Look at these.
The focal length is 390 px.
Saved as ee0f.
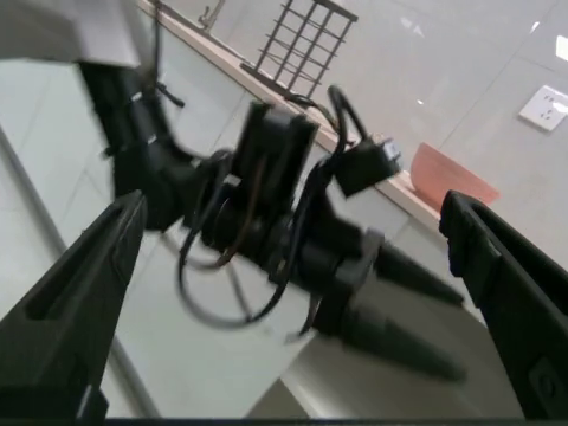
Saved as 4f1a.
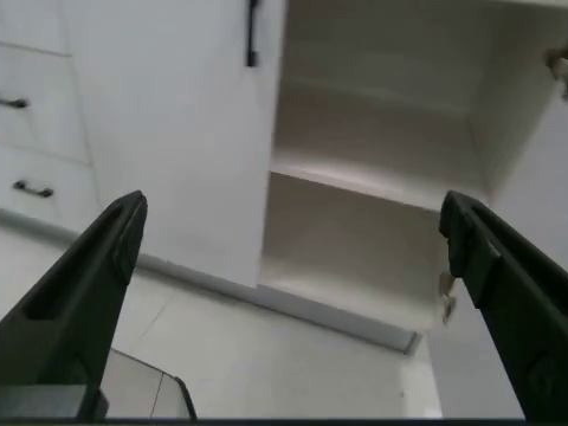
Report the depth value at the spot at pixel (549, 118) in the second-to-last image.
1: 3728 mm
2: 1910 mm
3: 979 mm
3: 979 mm
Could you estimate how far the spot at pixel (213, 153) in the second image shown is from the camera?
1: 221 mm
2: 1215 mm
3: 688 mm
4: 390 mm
3: 688 mm
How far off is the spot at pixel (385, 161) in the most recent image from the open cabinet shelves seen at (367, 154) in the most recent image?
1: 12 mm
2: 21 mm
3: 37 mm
3: 37 mm
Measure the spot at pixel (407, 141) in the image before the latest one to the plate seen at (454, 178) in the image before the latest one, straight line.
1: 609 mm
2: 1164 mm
1: 609 mm
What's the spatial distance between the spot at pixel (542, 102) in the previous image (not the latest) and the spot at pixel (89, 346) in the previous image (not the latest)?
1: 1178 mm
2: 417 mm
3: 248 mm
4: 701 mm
1: 1178 mm
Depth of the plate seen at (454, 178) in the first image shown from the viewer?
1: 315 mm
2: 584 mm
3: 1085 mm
2: 584 mm
